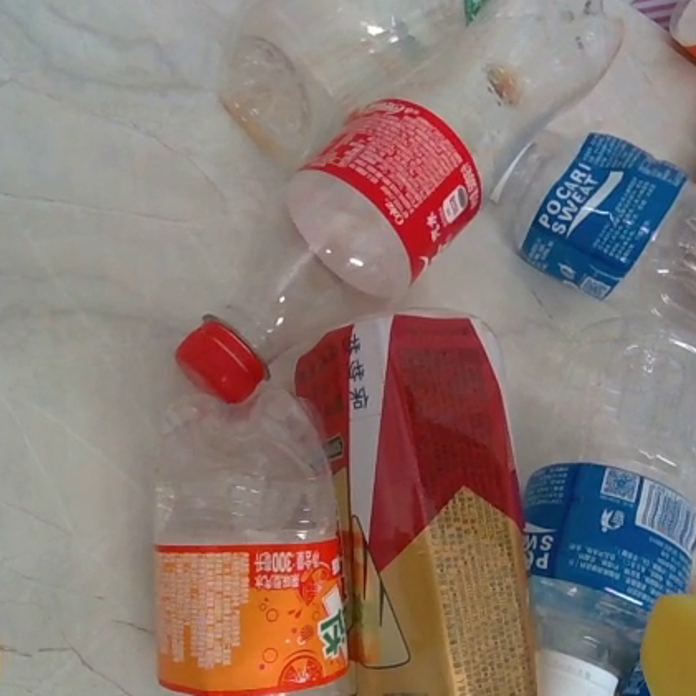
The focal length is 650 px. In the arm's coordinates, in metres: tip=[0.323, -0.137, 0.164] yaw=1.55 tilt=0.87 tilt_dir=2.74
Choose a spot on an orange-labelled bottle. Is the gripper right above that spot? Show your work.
Orange-labelled bottle: at (248, 617)
Where the gripper would land: (168, 626)
Error right in the image ≈ 0.020 m
Error up in the image ≈ 0.002 m
Image right, in the arm's axes = (cos(yaw), sin(yaw)) = (cos(1.55), sin(1.55)) = (0.021, 1.000)
Image up, in the arm's axes = (-sin(yaw), cos(yaw)) = (-1.000, 0.021)
Move = error right × image right + error up × image up = 0.020 × (0.021, 1.000) + 0.002 × (-1.000, 0.021) = (-0.002, 0.020) m
Goal = tip + move = (0.323, -0.137) + (-0.002, 0.020) = (0.321, -0.117) m
Distance to move = √((-0.002)² + 0.020²) = 0.02010 m
Lined up (within 0.02 m)? 0.02010 ≥ 0.02, so no
